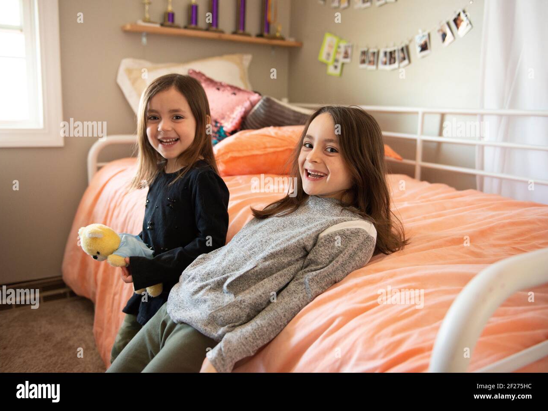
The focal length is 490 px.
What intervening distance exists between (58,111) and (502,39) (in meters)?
1.92

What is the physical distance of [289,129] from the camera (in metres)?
1.99

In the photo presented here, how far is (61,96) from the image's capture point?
2305mm

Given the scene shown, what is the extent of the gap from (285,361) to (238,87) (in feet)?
6.02

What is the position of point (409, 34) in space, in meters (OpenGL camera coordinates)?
(0.62, 0.79, -2.27)

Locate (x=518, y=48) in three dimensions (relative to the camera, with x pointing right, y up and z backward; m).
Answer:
(0.89, 0.57, -1.80)

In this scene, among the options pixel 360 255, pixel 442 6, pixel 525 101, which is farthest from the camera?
pixel 442 6

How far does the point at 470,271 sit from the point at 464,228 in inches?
14.4

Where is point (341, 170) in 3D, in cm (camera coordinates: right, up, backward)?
(14, 7, -105)

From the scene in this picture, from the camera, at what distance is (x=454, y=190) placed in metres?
1.71

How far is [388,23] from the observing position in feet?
7.77

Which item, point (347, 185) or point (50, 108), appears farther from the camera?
point (50, 108)

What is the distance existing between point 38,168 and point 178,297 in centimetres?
167

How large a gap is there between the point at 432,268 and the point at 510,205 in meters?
0.71

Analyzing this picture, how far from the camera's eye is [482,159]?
6.44ft

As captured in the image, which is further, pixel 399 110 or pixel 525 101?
pixel 399 110

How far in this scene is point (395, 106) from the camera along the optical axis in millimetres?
2361

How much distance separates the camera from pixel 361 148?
3.46 ft

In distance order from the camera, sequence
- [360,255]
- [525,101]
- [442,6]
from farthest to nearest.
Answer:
[442,6]
[525,101]
[360,255]

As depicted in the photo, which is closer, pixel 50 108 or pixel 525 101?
pixel 525 101

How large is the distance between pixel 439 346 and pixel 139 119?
966 millimetres

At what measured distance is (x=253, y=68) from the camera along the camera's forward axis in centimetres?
291

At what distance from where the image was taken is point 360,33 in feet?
8.29
